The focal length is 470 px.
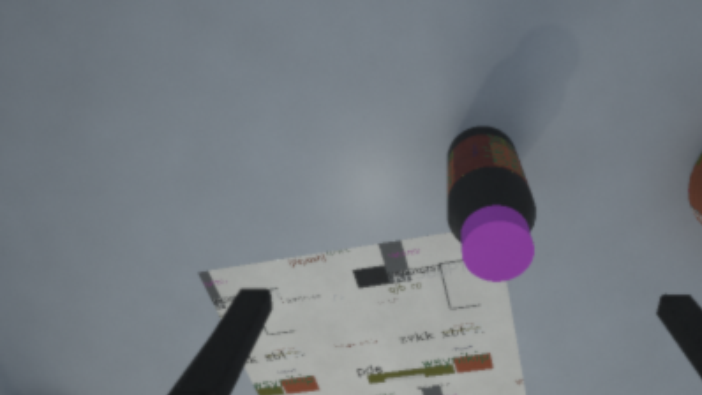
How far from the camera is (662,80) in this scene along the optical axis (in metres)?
0.231

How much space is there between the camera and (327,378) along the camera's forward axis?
15.02 inches

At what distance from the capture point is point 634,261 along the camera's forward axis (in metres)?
0.286

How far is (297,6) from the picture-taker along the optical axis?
254mm

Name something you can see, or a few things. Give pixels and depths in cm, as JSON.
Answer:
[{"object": "bottle", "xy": [489, 203], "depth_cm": 19.4}]

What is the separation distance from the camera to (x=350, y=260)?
325mm

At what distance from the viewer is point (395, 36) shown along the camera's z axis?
250 mm

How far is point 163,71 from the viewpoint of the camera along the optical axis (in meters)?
0.286

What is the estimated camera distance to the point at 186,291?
36.3 cm
